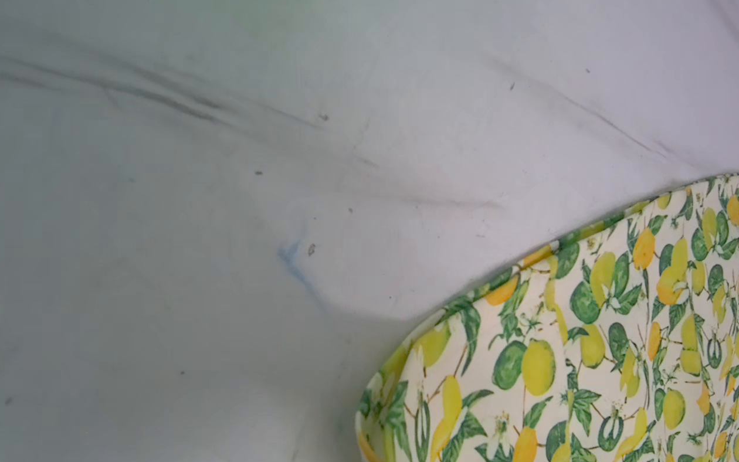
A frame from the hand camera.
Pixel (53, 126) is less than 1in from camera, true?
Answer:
no
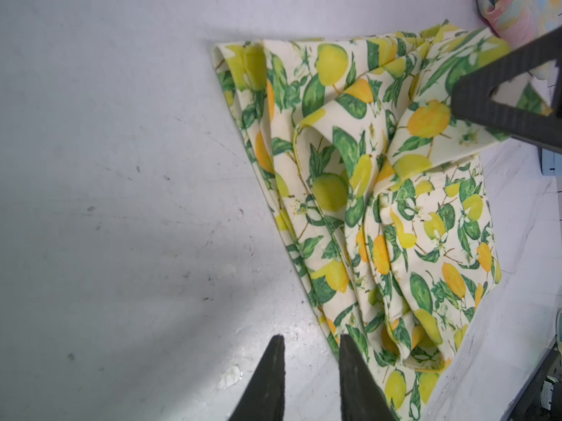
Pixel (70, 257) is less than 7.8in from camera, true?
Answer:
yes
